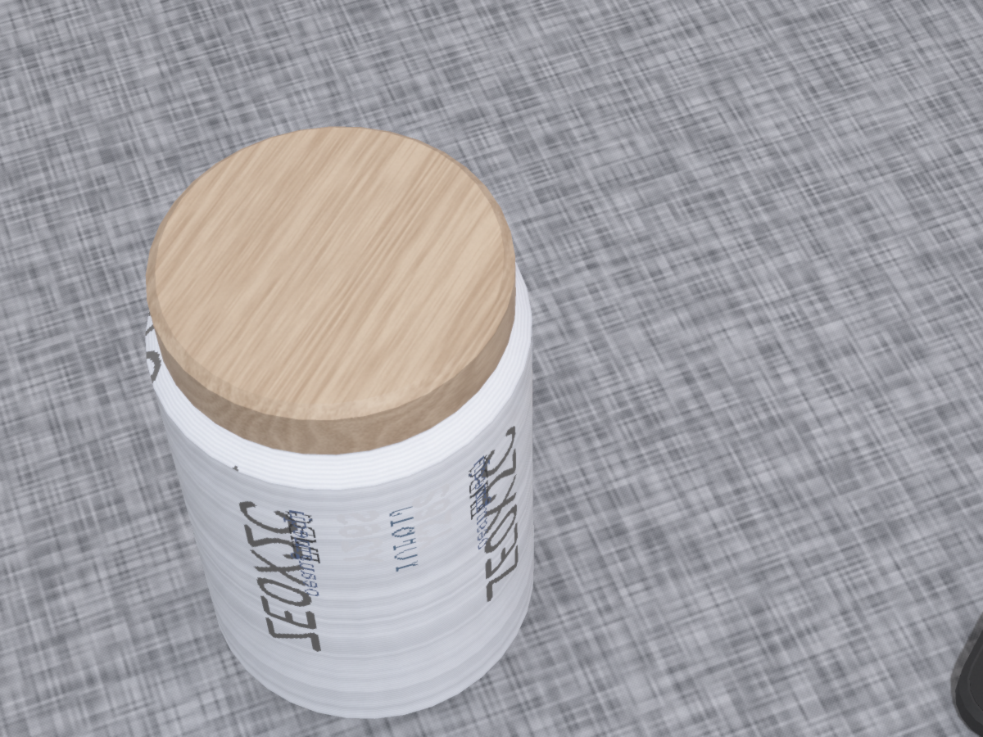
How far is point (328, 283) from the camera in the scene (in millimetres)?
370

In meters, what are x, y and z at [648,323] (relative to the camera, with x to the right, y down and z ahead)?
(0.038, -0.011, 0.511)

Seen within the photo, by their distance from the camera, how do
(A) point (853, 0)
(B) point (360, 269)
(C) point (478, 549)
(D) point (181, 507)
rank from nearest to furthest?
(B) point (360, 269), (C) point (478, 549), (D) point (181, 507), (A) point (853, 0)

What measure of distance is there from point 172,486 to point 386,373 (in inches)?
5.65

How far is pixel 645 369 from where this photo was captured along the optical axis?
0.503 metres

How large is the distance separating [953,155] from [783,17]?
0.064 meters

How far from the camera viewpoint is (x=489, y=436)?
0.379m

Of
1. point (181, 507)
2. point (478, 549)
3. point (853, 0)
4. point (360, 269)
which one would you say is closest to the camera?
point (360, 269)

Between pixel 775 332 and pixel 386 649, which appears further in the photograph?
pixel 775 332

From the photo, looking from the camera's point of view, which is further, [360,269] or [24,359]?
[24,359]

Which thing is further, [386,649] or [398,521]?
[386,649]

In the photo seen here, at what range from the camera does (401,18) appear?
0.572 m

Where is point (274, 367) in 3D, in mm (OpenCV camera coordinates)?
(-37, 0, 359)

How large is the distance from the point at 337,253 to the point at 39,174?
19.4cm

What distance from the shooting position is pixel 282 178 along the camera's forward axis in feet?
1.258

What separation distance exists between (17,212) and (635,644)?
7.81 inches

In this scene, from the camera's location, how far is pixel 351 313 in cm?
36.6

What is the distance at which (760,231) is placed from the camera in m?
0.527

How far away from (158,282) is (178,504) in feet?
0.407

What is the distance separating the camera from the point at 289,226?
1.237 feet

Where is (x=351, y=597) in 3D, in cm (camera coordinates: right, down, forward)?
(-2.7, 4.4, 40.1)

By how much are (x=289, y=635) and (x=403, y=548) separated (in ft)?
0.143

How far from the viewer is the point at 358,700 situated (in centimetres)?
43.9
